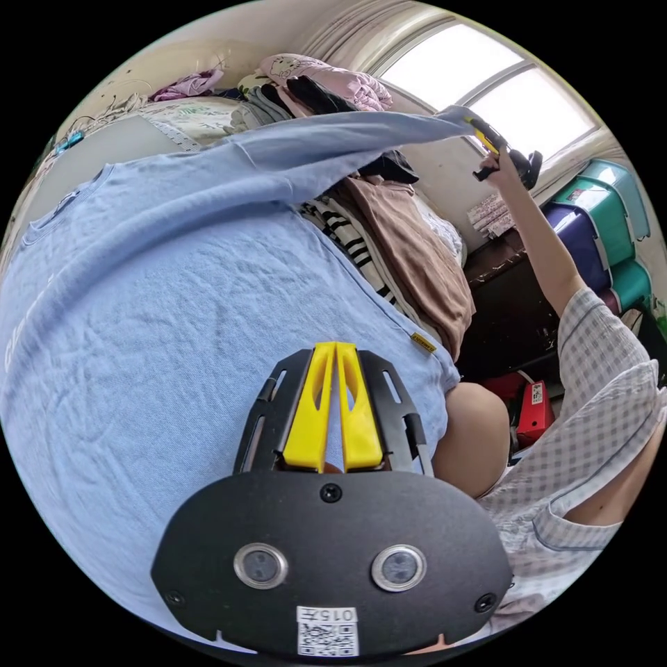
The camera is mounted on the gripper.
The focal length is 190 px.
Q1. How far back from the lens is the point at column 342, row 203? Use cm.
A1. 26.8 centimetres

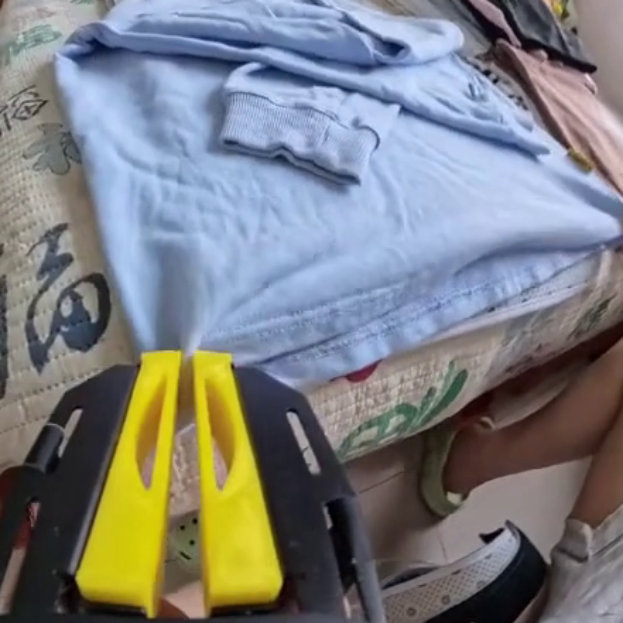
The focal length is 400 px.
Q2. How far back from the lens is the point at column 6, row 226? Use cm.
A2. 19.7 centimetres

